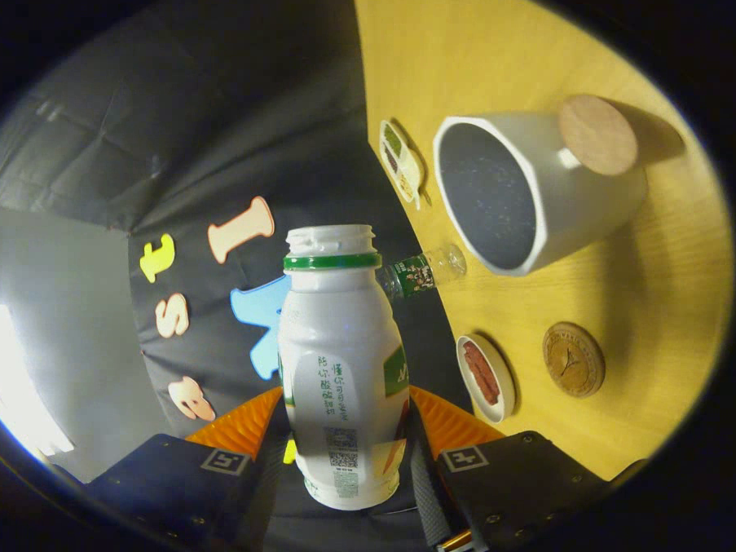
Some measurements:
From the camera's viewpoint, the farther of the white plastic bottle near (341, 361) and the point at (176, 265) is the point at (176, 265).
Seen from the camera, the small white dish near (486, 377) lies at a depth of 0.33m.
The depth at the point at (206, 350) is 0.82m.
The point at (194, 243) has a depth from the camera of 0.88m.
Seen from the camera, of the point at (376, 399) and the point at (485, 391) the further one is the point at (485, 391).
The real-world distance between the point at (206, 350) and the small white dish near (486, 377) is approximately 0.92m.
The point at (473, 348) lies at roughly 0.36m from the camera.
